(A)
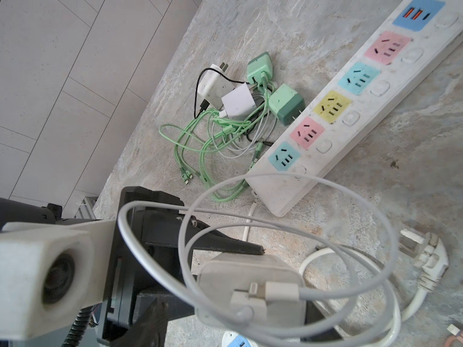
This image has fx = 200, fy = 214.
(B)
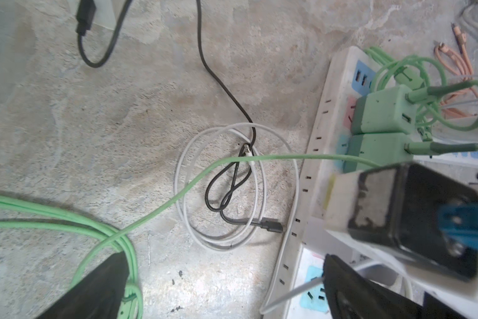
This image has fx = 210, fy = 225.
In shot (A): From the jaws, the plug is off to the right as seen in the photo.
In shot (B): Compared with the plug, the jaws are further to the right in the image.
